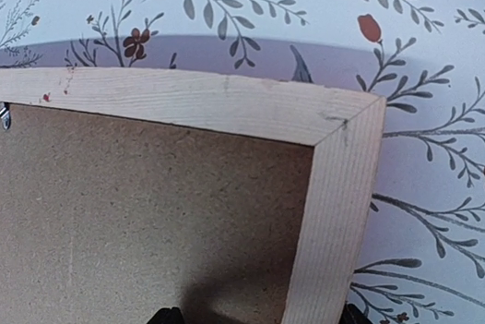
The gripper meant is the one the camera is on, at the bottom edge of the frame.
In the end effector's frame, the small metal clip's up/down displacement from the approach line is 5.7 cm up.
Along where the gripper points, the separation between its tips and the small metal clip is 6.1 cm.
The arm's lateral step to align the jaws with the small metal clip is 12.7 cm to the left.
